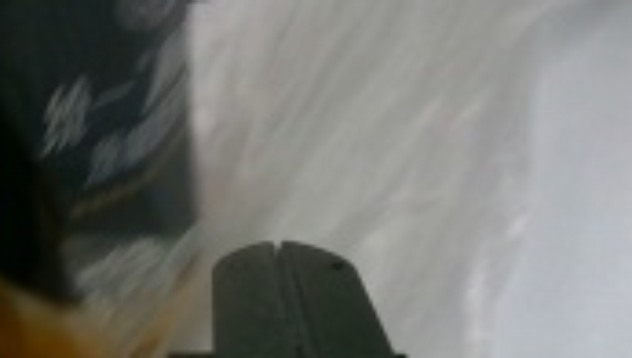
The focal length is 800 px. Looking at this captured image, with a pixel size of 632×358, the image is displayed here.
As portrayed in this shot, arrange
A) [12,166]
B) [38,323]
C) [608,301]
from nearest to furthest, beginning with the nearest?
[12,166], [38,323], [608,301]

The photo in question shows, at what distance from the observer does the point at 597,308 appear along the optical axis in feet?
0.610

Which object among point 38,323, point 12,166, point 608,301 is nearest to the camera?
point 12,166

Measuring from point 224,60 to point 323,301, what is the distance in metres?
0.140

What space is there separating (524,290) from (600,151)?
4.9 centimetres

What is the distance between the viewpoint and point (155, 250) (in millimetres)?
133

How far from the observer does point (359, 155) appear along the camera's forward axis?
20.7 cm

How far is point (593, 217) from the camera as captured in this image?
0.201 metres

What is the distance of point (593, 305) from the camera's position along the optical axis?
0.186m

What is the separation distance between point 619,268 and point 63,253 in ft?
0.432

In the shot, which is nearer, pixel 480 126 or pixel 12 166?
pixel 12 166

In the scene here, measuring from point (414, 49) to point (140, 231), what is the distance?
4.93 inches

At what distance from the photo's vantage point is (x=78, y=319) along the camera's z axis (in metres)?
0.131

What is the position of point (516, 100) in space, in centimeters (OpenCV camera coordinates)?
(5.2, -2.0, 22.1)

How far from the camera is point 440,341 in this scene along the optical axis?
0.175 metres

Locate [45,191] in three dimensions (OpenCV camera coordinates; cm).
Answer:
(-3.9, 0.2, 10.9)

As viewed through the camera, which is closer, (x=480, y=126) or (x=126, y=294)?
(x=126, y=294)

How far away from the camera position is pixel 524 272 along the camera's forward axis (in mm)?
189

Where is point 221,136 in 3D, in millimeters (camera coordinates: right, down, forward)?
(-25, -11, 206)

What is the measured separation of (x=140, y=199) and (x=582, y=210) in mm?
121

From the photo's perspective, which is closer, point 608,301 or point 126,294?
point 126,294

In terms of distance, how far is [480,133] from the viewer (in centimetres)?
21.3

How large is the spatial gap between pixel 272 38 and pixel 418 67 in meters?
0.041
